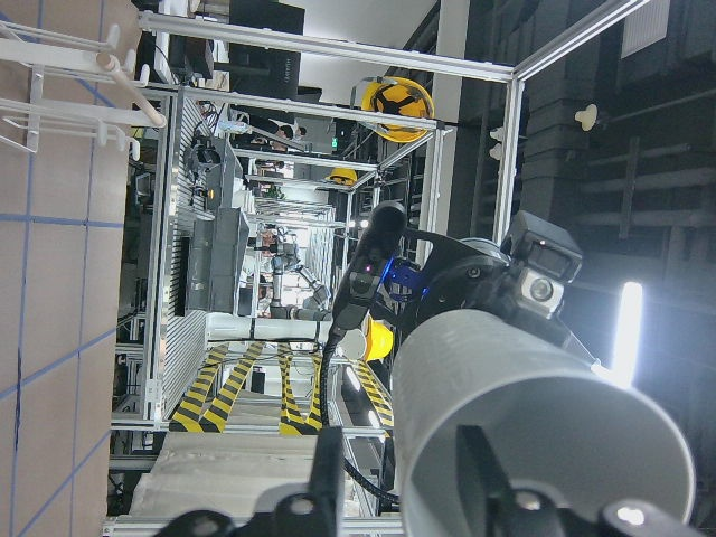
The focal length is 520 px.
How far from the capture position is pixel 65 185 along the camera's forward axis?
847mm

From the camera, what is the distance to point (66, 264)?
34.64 inches

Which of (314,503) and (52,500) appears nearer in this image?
(314,503)

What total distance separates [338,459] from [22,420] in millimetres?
823

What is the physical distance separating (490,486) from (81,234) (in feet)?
3.23

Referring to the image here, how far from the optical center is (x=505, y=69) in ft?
4.17

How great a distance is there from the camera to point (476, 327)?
0.624ft

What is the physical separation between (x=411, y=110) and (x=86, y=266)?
1.31m

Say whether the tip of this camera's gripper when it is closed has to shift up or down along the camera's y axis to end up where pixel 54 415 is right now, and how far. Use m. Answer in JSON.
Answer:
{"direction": "down", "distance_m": 0.190}

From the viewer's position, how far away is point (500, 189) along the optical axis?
4.309 feet

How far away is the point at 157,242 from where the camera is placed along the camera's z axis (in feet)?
5.59

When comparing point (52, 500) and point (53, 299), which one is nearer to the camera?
point (53, 299)

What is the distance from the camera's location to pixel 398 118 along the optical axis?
181.2cm

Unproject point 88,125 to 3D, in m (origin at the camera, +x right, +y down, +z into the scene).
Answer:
(-0.320, -0.170, 0.609)

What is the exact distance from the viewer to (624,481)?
17.4 centimetres

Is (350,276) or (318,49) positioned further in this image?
(318,49)

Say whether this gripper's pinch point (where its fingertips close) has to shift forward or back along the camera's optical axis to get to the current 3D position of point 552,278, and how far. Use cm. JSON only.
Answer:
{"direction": "forward", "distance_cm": 6.2}

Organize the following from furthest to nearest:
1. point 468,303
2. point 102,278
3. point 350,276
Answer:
point 102,278 > point 350,276 > point 468,303

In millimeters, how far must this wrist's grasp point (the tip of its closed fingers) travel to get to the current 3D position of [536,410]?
64

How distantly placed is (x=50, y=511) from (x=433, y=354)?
996 mm

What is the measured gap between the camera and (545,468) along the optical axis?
0.660ft

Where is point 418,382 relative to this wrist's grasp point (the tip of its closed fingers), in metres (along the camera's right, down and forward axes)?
(0.007, -0.021, 0.011)

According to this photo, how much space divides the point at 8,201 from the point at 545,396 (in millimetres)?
724

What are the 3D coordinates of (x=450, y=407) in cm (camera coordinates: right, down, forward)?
(2.4, 3.6, 13.7)

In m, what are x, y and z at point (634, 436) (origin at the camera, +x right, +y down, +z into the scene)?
(0.087, 0.053, 0.165)

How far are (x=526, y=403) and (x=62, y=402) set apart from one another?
950 millimetres

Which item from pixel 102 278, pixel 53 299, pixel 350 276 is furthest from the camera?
pixel 102 278
